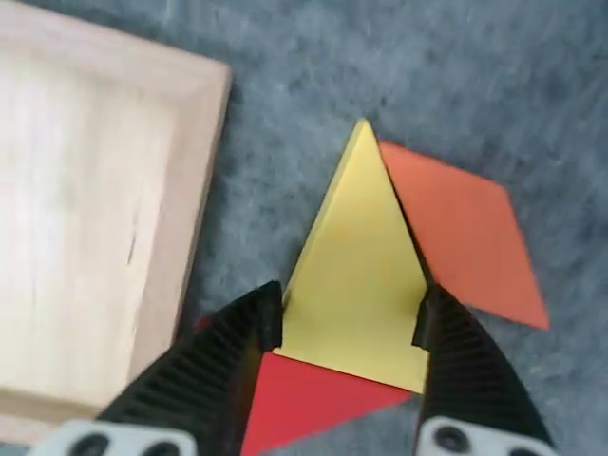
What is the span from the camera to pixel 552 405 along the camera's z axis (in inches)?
5.90

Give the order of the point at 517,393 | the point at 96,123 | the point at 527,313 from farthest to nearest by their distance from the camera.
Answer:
1. the point at 527,313
2. the point at 96,123
3. the point at 517,393

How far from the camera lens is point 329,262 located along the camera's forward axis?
0.118 metres

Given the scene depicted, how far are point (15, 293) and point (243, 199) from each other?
0.071 meters

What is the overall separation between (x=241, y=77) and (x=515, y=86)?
0.071m

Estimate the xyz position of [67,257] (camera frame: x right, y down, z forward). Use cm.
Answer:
(-6.5, 1.0, 12.1)

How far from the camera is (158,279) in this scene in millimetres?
117

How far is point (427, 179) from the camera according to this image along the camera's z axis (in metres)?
0.117

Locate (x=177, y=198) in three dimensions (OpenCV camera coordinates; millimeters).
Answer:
(-31, -6, 109)

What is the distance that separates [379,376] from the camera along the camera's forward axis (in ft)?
0.439

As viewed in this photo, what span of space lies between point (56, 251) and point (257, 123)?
0.218 feet

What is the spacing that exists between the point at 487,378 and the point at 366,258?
4.2cm

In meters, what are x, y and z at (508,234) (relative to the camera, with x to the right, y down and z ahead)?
(0.060, 0.003, 0.124)

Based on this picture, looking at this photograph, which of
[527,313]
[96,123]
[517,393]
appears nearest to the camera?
[517,393]

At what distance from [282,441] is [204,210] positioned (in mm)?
83

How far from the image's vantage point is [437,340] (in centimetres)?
10.0

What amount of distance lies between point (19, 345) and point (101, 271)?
37 mm

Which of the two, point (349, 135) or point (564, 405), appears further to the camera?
point (564, 405)

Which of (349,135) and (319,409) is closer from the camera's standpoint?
(349,135)

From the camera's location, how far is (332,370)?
13.4cm

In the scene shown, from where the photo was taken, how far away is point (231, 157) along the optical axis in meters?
0.116

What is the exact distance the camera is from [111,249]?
12.1 cm

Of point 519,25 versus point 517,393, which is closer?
point 517,393
